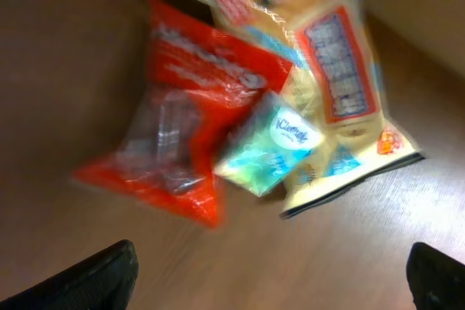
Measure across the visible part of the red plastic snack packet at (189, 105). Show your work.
True span ~ 13.0 cm
Opposite edges: (147, 201), (223, 31)
Span in pixels = sqrt((223 - 147)**2 + (201 - 31)**2) = 186 px
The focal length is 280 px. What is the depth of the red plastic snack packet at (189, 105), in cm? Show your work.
Distance from the camera = focal length * true span / span in pixels = 280 * 13.0 / 186 = 19.6 cm
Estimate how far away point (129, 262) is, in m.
0.092
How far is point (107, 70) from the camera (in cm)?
22.4
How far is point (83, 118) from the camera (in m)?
0.222
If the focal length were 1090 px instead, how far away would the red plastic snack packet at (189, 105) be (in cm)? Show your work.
Distance from the camera = focal length * true span / span in pixels = 1090 * 13.0 / 186 = 76.2 cm
